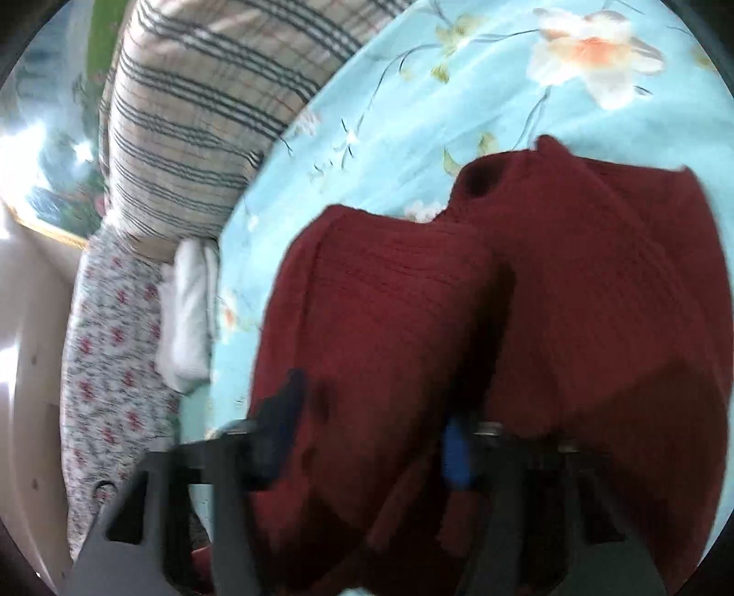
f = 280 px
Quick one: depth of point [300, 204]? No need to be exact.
31 centimetres
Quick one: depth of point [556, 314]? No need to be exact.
9 centimetres
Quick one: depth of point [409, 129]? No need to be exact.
19 centimetres
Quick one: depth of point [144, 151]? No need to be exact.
31 centimetres
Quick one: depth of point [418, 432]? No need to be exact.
9 centimetres
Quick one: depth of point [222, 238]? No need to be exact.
52 centimetres
